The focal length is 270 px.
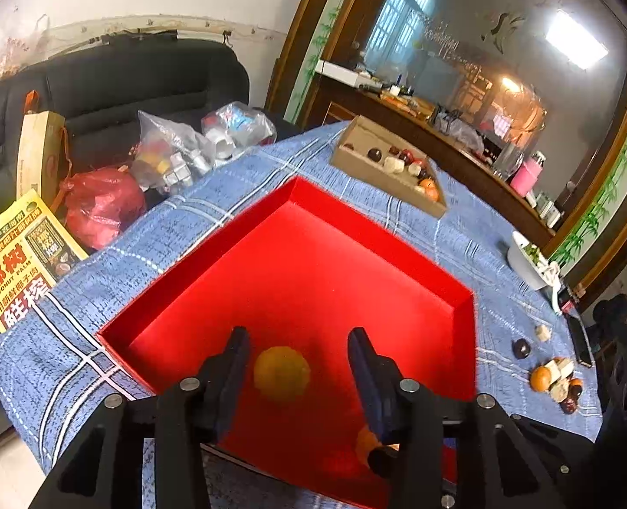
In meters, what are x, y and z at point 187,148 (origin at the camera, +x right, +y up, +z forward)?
(-0.346, 0.299, 0.643)

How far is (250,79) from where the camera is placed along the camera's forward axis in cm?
123.7

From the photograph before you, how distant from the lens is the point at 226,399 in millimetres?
74

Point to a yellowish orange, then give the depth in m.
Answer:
(281, 376), 0.126 m

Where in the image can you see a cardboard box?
(389, 168)

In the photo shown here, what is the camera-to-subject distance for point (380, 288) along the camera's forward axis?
0.245 m

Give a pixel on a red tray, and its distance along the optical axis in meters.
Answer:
[389,243], 0.264 meters

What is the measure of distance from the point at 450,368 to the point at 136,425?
24.2 cm

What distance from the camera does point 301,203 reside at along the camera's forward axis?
27.9 centimetres

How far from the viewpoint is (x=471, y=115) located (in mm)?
863

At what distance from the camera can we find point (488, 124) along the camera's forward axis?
0.833 m

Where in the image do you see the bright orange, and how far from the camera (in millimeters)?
[366,441], 124 millimeters

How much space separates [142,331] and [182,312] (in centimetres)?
3.0

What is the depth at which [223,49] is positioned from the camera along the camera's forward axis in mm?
823

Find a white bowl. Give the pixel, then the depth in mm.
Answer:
(526, 259), 393 mm

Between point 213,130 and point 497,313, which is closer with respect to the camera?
point 497,313

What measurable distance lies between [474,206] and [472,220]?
0.100 meters

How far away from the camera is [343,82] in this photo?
942 mm

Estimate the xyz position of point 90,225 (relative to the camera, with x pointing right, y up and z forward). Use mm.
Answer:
(-483, 69, 428)

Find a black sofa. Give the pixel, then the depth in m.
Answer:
(106, 86), 0.533 m

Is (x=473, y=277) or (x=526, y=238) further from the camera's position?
(x=526, y=238)

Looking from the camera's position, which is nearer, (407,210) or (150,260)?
(150,260)

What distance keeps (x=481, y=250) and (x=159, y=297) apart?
1.618ft
